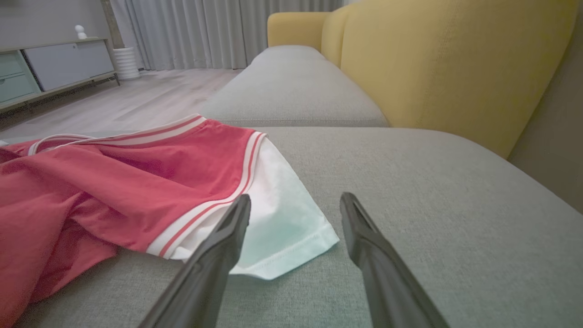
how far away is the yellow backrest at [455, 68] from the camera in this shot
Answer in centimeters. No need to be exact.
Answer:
Roughly 47cm.
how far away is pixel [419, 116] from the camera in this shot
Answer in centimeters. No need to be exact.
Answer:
Roughly 55cm.
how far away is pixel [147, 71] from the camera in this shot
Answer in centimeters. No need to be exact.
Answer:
Roughly 334cm.
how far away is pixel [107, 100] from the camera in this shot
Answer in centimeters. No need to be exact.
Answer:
Roughly 204cm.
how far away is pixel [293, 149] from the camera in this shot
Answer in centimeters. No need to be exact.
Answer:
Roughly 33cm.
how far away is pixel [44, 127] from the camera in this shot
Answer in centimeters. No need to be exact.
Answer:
Roughly 150cm.
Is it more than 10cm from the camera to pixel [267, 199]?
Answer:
Yes.
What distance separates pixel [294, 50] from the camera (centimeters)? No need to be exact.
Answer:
Roughly 193cm.
